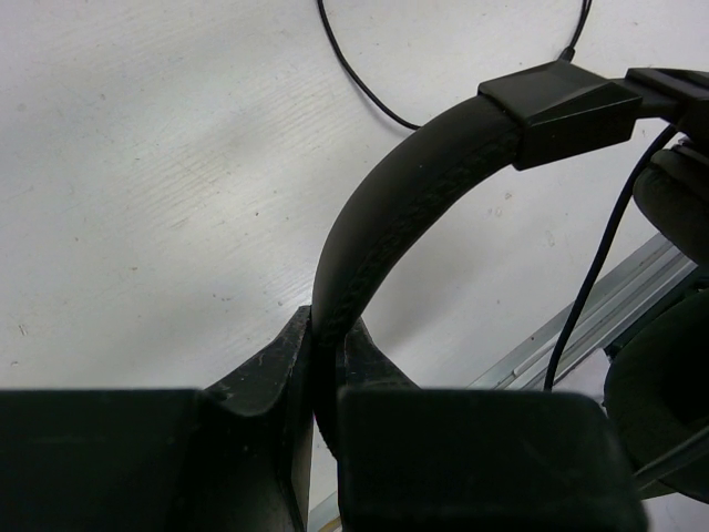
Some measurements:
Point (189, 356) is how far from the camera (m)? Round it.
~0.27 metres.
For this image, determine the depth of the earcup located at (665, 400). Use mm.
~149 millimetres.
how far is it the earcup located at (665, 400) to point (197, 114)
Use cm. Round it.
~27 centimetres.
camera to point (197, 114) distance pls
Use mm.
~262 millimetres.
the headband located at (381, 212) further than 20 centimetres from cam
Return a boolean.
False
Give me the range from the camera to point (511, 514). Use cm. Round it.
~3 centimetres.
